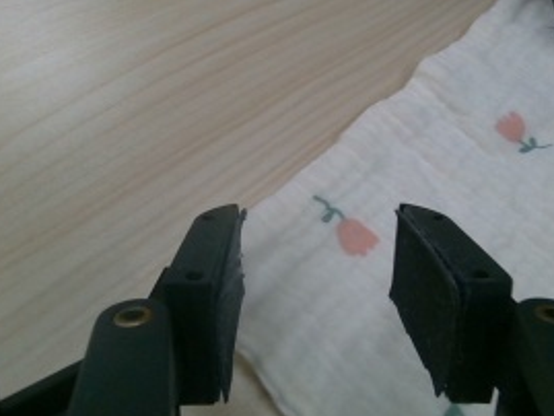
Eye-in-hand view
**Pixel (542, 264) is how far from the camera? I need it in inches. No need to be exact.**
6 inches

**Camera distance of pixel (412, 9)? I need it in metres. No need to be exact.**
0.24 metres

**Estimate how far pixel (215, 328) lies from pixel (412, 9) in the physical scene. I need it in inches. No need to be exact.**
9 inches

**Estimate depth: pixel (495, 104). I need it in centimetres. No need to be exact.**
21 centimetres

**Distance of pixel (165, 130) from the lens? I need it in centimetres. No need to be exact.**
17 centimetres

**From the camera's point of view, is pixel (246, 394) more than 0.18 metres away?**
No

